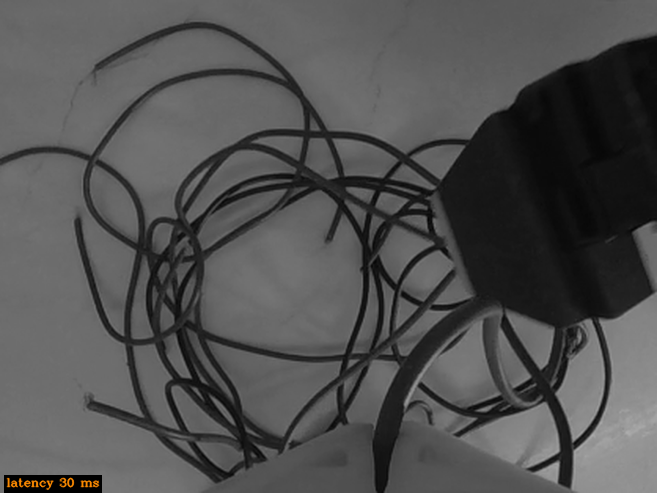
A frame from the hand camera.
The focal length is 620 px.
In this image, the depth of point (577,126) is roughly 14.2 cm.
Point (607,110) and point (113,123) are 26.7 cm apart.
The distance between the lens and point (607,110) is 13.3 cm.
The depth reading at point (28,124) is 33.1 cm.
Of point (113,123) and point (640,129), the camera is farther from point (113,123).
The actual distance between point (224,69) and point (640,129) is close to 24.7 cm.
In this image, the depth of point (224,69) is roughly 33.1 cm.
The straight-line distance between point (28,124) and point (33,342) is 11.4 cm.
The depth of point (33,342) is 33.0 cm.
